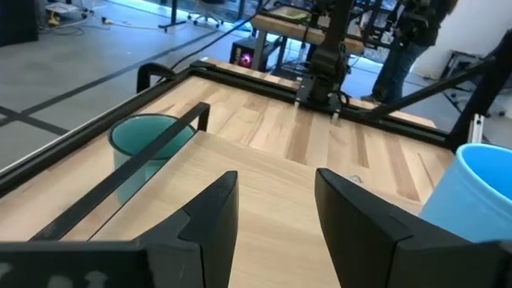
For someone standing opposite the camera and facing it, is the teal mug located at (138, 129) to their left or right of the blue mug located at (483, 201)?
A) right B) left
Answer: A
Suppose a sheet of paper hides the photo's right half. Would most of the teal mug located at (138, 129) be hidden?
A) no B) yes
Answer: A
